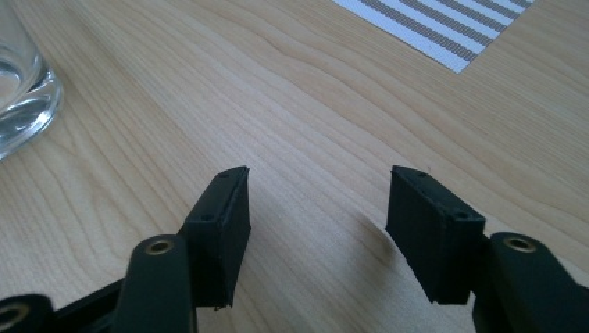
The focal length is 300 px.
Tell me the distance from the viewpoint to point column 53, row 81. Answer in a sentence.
The estimated depth of point column 53, row 81 from the camera is 15.2 centimetres.

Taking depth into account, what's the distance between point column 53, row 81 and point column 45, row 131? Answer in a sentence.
Point column 45, row 131 lies at a distance from point column 53, row 81 of about 2.7 centimetres.

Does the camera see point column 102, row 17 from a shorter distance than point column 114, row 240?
No

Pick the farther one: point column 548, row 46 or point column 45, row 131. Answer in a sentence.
Seen from the camera, of point column 548, row 46 and point column 45, row 131 the further one is point column 548, row 46.

